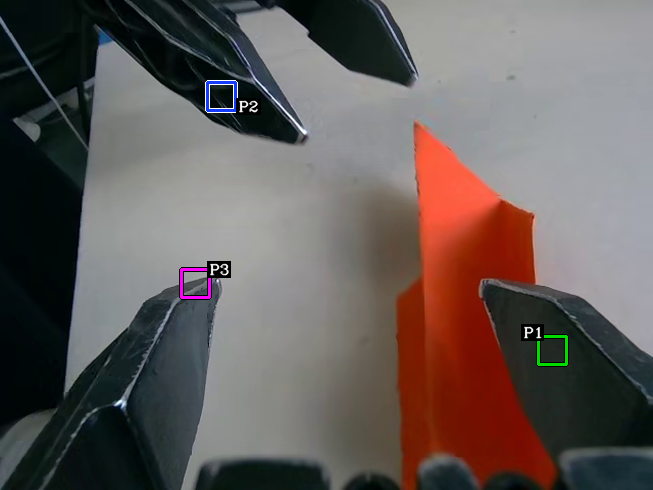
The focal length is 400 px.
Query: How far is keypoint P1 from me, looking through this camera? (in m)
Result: 0.074 m.
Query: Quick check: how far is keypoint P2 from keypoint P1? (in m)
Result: 0.102 m.
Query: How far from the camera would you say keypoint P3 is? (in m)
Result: 0.101 m.
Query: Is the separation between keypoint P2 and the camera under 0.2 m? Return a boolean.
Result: True
